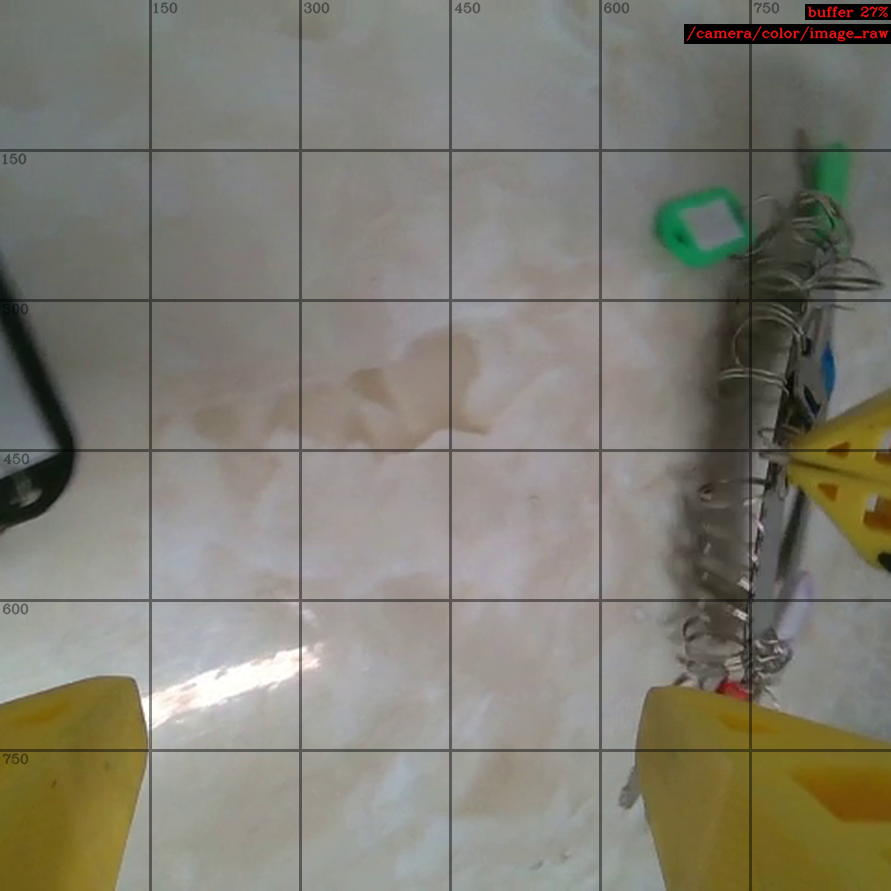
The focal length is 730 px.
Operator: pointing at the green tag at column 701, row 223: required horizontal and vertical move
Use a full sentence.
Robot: Getting the TCP in line with the green tag at column 701, row 223 takes 9.5 centimeters right and 3.7 centimeters up.
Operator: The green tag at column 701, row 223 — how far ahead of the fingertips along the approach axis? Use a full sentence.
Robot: For the fingertips to be even with the green tag at column 701, row 223, the arm must advance 16.5 centimeters.
